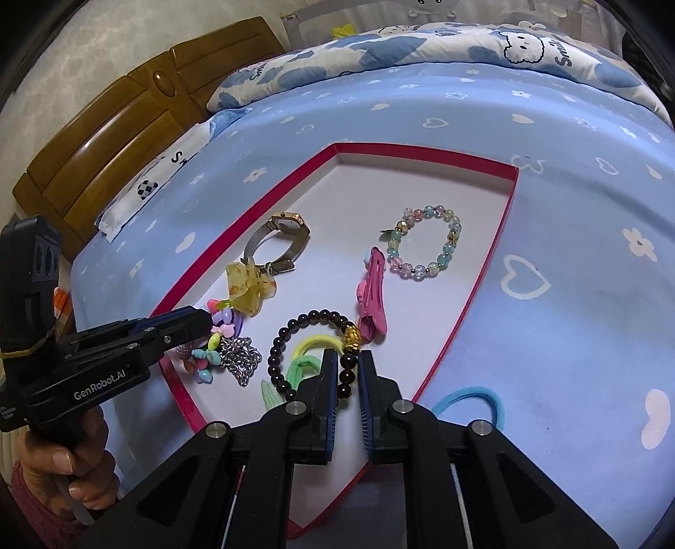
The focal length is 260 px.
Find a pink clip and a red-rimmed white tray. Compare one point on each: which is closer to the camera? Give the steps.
Pink clip: at (371, 321), depth ≈ 14.6 cm
Red-rimmed white tray: at (352, 191), depth ≈ 24.8 cm
Depths: 14.6 < 24.8
Answer: pink clip
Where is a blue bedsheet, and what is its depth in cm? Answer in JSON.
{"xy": [554, 330], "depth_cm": 11.3}
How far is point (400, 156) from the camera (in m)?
0.239
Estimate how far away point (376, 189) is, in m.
0.237
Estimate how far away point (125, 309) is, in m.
0.271
